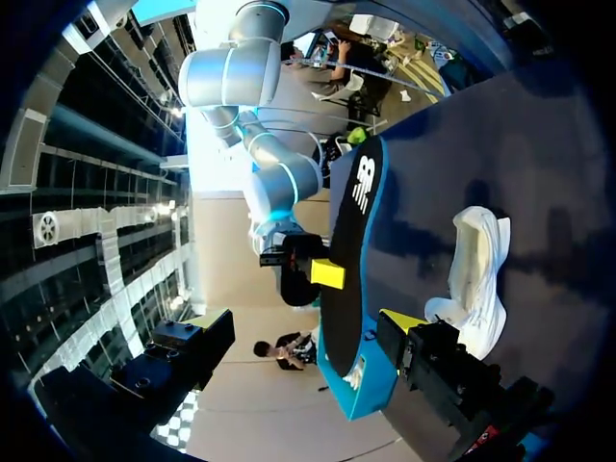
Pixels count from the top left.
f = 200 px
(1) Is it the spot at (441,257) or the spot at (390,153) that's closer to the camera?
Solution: the spot at (441,257)
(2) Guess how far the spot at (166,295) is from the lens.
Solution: 5.41 m
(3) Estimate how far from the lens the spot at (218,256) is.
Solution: 2.32 m
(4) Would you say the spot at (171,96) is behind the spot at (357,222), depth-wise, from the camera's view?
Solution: yes
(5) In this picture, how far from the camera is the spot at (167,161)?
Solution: 4.65 m
